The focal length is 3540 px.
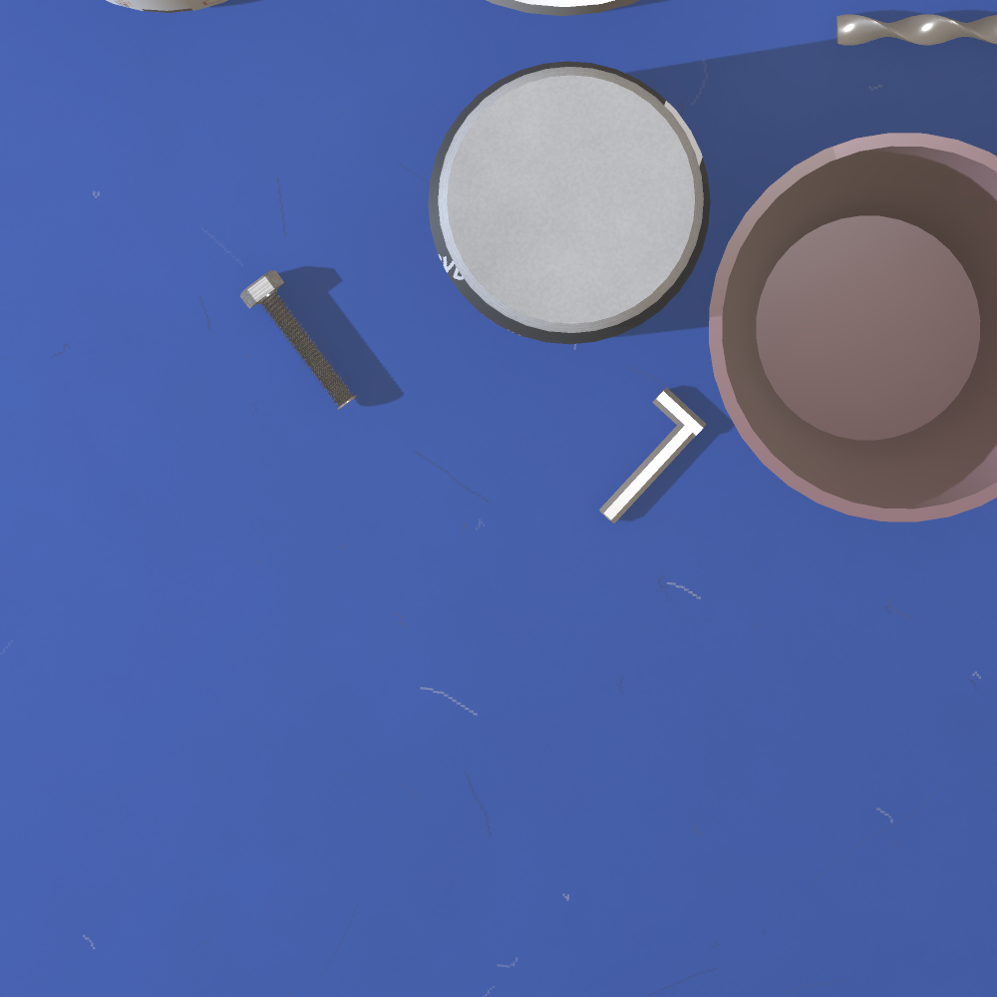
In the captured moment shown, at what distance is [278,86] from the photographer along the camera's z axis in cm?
87.2

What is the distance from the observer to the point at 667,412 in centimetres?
87.2

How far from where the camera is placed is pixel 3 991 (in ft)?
2.895

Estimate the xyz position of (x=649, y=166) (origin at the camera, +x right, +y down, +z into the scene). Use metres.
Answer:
(0.033, -0.073, 0.778)

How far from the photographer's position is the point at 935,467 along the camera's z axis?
0.831 meters

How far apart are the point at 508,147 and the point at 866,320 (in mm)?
132

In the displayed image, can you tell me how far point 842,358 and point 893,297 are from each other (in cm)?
1.9

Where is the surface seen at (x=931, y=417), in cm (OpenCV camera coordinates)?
(10.7, -2.0, 87.2)

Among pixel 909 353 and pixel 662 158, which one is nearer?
pixel 662 158

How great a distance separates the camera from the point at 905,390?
2.858 ft

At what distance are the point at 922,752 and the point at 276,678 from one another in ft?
0.529

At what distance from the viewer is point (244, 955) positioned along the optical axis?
88.2cm

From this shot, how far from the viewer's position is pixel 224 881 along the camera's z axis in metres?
0.881

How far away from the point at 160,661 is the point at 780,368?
0.170m

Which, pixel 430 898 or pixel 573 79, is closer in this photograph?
pixel 573 79

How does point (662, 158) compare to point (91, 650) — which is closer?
point (662, 158)

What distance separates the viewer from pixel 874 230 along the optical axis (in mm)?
869
